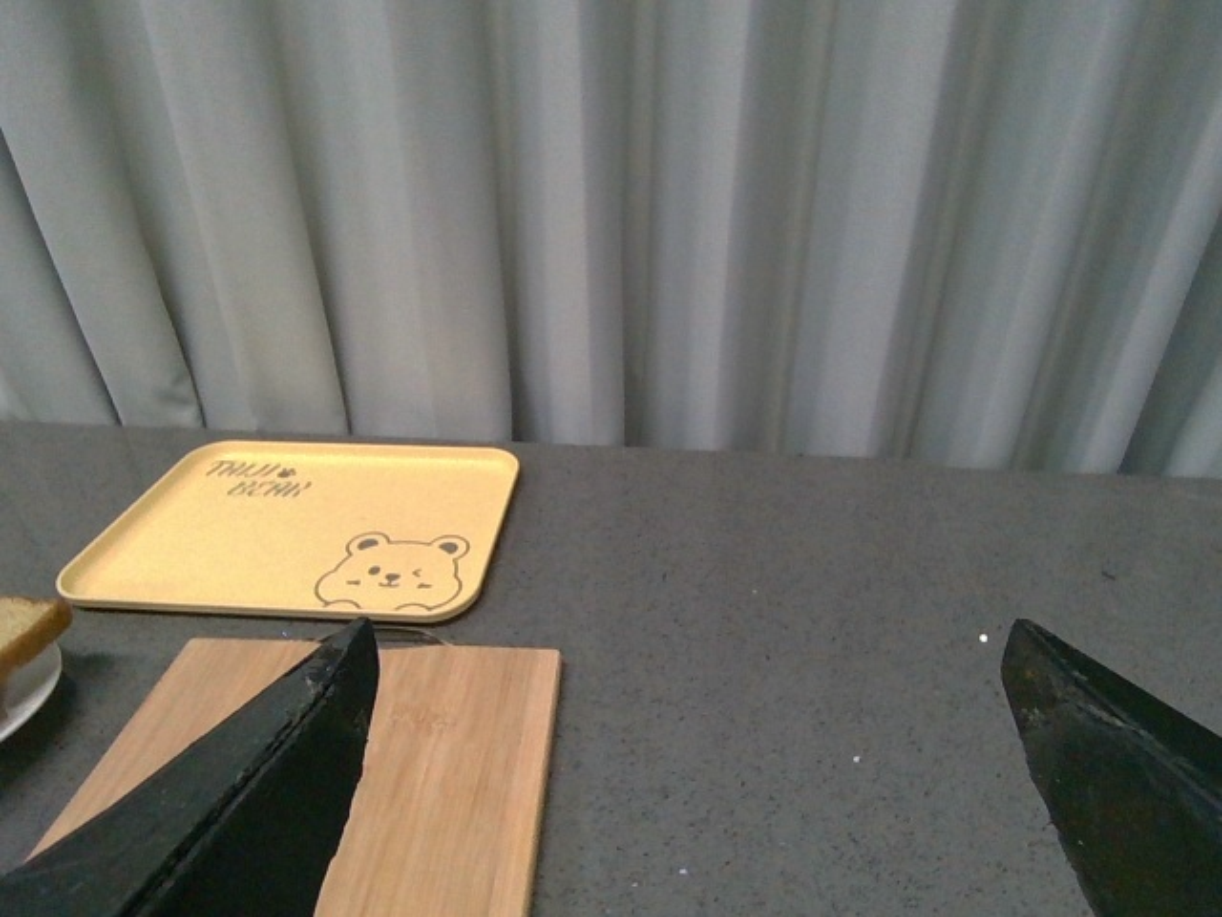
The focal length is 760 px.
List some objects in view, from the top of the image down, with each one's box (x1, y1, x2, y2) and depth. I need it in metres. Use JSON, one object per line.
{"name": "gray curtain", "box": [0, 0, 1222, 476], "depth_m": 0.641}
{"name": "yellow bear tray", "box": [57, 441, 519, 623], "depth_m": 0.598}
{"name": "bread slice", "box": [0, 596, 73, 684], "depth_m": 0.419}
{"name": "wooden cutting board", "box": [38, 640, 559, 917], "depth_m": 0.371}
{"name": "white plate", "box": [0, 642, 61, 741], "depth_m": 0.440}

